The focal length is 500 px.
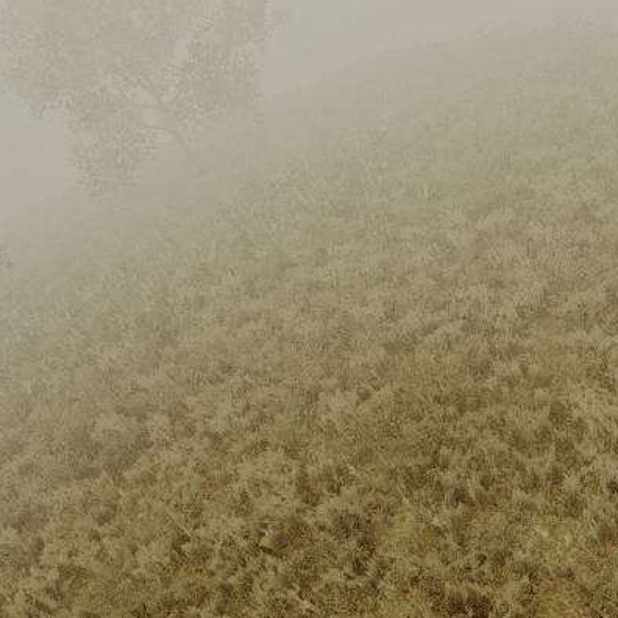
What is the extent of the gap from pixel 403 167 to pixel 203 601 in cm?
1028

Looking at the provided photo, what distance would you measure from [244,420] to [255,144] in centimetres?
1778

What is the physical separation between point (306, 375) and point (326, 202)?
19.9 feet

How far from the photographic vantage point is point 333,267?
30.2 feet

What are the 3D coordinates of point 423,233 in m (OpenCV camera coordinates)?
(2.02, -1.30, 8.92)

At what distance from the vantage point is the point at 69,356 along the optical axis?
34.9 ft

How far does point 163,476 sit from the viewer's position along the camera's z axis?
6.28 metres

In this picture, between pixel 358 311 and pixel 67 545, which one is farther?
pixel 358 311

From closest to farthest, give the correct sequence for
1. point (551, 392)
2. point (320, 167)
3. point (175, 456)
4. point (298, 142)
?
1. point (551, 392)
2. point (175, 456)
3. point (320, 167)
4. point (298, 142)

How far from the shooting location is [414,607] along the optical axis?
4.04 meters

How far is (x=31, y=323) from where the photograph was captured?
13079 mm

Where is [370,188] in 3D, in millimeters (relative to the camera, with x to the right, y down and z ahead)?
(1465, -2812, 12094)

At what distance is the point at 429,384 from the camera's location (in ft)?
19.0

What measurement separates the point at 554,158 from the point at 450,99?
657 centimetres

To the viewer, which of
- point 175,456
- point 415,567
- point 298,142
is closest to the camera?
point 415,567

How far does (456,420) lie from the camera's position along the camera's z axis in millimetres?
5168

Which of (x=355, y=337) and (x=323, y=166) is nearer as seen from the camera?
(x=355, y=337)

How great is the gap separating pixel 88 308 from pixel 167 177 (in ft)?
42.4

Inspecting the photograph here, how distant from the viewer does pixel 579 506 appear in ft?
13.7

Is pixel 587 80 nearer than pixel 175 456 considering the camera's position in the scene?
No

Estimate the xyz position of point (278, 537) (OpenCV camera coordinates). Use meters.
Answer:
(-0.31, 2.38, 4.99)

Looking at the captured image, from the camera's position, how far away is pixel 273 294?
879 centimetres

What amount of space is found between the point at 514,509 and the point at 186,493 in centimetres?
349
